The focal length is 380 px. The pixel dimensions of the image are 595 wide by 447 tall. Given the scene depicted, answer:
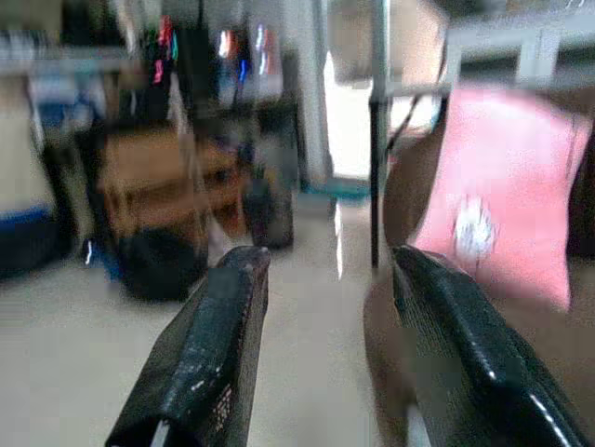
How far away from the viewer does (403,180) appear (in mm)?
831

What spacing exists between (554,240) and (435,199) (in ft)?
0.687

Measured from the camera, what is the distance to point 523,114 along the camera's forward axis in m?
0.723

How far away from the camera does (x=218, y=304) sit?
0.227 feet

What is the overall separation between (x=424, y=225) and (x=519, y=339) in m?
0.659

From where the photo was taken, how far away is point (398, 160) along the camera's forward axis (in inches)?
34.23

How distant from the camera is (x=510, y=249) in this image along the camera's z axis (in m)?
0.637

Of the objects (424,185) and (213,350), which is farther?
(424,185)

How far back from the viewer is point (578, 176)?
0.780 metres

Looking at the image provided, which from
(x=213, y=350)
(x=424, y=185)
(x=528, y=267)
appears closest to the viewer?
(x=213, y=350)

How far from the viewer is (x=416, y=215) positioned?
795 mm

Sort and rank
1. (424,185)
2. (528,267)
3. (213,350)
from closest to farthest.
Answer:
(213,350)
(528,267)
(424,185)

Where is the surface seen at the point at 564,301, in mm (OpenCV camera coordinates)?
(446, 133, 640)

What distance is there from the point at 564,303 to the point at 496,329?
71.8 centimetres

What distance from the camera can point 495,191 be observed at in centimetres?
65.8

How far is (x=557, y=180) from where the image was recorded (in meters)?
0.675

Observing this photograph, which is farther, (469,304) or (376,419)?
(376,419)

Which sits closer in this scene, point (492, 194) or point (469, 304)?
point (469, 304)

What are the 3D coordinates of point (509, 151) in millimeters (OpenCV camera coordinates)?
(375, -130, 685)

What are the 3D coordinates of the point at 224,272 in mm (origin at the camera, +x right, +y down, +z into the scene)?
(-16, 10, 79)

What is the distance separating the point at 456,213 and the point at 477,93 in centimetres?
28.8

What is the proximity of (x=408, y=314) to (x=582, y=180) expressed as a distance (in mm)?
887

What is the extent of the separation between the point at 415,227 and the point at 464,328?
0.760 m
